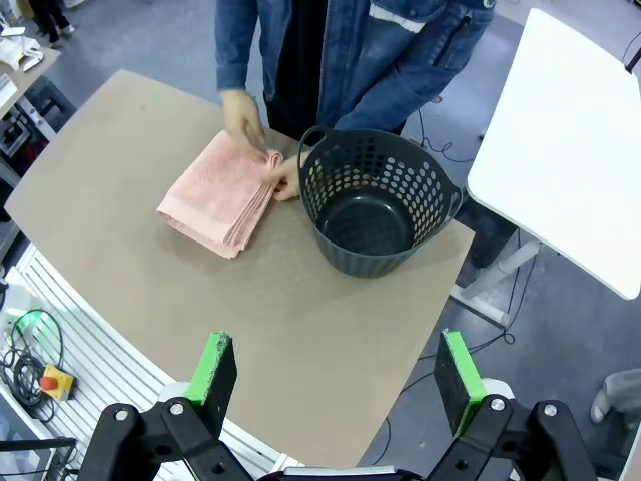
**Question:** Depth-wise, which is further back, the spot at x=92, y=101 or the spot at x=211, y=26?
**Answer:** the spot at x=211, y=26

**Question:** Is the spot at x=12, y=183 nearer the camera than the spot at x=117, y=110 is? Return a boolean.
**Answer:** false

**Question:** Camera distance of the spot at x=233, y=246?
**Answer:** approx. 2.4 ft

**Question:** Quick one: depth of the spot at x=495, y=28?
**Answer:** approx. 7.8 ft

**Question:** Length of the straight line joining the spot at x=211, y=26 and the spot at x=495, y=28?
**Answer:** approx. 7.6 ft

